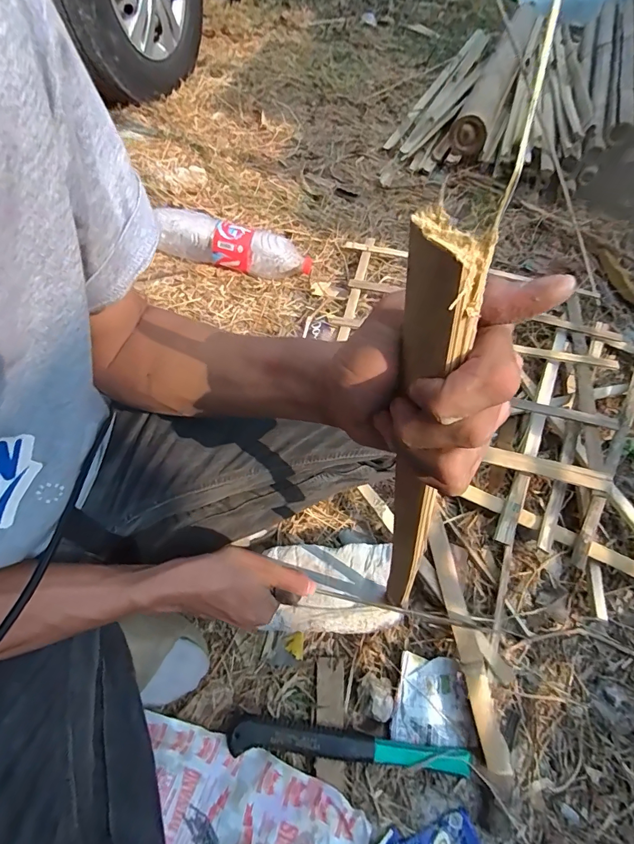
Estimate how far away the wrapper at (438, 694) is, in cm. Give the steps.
Edge pixels: (437, 657), (437, 746)
Actual size ≈ 11.3 cm
Size in pixels = 746 - 657 = 89 px
Focal length ≈ 410 px
Depth = focal length * actual size / size in pixels = 410 * 11.3 / 89 = 52.1 cm
